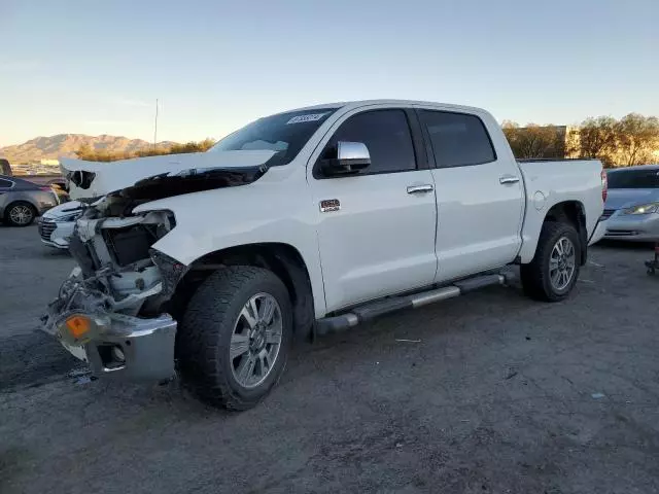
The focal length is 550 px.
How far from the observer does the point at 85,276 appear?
138 inches

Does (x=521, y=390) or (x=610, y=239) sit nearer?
(x=521, y=390)

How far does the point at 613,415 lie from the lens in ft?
10.7

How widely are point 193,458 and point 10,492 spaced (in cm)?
84

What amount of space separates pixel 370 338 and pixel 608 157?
43297mm

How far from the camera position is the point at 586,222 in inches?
235

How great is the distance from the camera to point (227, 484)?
8.63 feet

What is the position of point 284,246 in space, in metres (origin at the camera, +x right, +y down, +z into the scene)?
(-0.29, 0.00, 3.52)

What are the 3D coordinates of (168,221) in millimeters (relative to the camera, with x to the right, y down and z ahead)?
(-889, -139, 3014)

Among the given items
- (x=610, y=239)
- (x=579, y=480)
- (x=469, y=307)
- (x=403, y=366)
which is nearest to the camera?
(x=579, y=480)

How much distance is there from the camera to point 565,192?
566 centimetres

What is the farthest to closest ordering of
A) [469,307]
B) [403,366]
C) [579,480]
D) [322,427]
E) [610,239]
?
[610,239]
[469,307]
[403,366]
[322,427]
[579,480]

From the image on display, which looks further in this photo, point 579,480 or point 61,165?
point 61,165

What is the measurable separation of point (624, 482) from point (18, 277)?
7.48 meters

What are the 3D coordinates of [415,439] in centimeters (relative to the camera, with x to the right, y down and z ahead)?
(47, 106, 301)

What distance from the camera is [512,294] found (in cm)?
615

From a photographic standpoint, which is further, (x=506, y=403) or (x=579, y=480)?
(x=506, y=403)

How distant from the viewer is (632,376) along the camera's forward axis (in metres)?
3.86

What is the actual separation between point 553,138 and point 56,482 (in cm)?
4106

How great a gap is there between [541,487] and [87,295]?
254 centimetres

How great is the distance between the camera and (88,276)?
11.5ft

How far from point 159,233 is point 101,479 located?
4.29 ft

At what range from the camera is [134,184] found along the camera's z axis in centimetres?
305
